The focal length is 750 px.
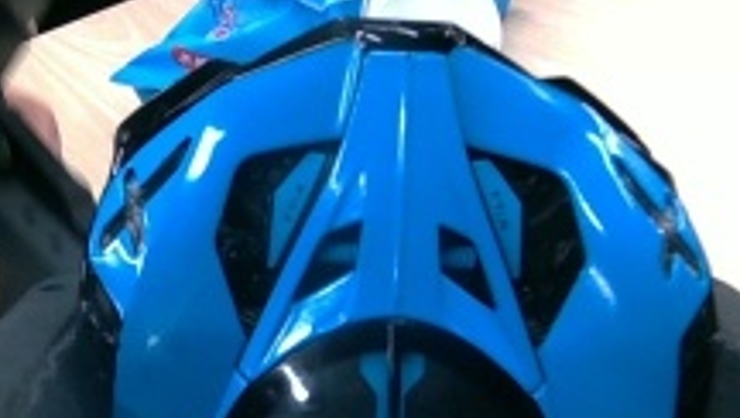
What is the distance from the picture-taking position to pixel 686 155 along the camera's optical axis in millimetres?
334

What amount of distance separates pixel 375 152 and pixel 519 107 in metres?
0.015

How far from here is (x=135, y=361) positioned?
6.8 cm

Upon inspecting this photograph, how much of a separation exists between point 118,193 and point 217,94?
0.014 meters

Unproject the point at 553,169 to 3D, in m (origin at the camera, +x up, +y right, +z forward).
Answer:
(0.004, 0.017, 0.073)

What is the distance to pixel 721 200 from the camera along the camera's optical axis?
307 millimetres

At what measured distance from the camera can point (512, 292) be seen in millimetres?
71

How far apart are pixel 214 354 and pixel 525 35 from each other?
0.404 m

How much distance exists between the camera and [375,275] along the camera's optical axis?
0.068 metres

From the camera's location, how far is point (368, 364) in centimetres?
6.8

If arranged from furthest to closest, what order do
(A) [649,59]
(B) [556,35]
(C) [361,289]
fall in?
(B) [556,35], (A) [649,59], (C) [361,289]

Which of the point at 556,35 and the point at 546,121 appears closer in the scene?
the point at 546,121

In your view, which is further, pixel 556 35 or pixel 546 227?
pixel 556 35

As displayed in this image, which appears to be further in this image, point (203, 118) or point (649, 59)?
point (649, 59)

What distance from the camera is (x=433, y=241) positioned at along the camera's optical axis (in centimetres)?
6.9

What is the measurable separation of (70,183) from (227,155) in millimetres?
129

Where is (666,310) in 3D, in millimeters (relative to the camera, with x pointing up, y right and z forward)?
(-10, 28, 73)

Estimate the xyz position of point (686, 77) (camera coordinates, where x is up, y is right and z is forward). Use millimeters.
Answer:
(64, 154, 385)

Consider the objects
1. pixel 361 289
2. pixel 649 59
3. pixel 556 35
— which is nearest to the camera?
pixel 361 289

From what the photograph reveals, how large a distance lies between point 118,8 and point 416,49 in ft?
1.814

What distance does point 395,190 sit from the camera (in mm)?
70

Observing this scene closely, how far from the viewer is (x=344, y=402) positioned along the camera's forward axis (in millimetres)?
69
